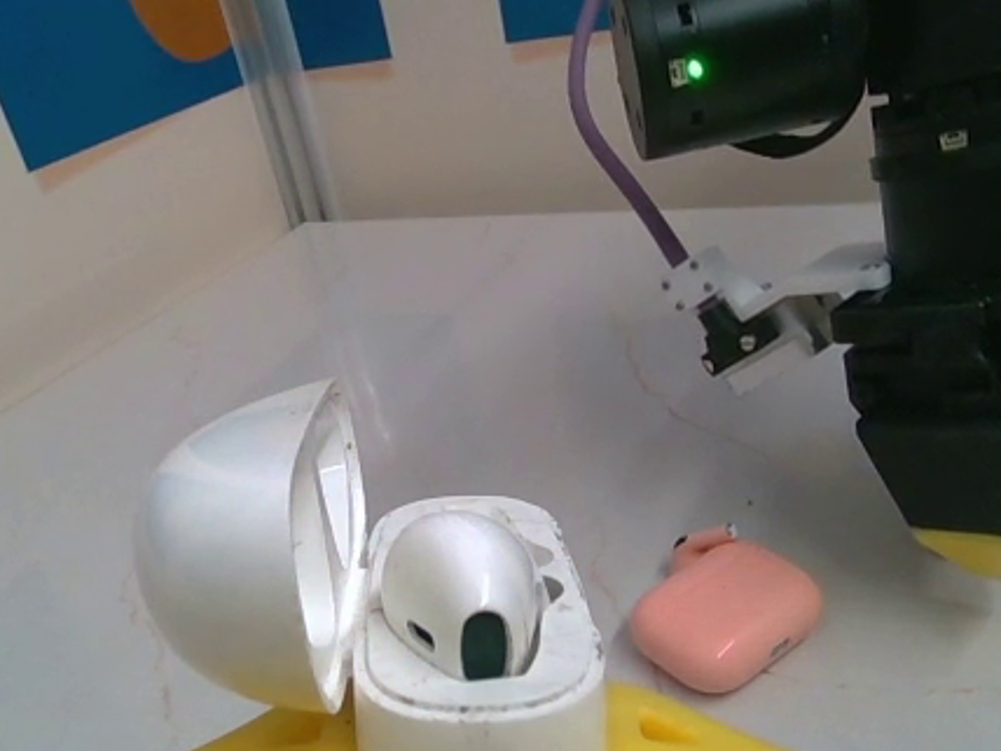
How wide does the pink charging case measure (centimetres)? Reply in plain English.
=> 4.4 cm
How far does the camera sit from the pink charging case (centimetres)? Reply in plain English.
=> 29.4 cm from the camera.
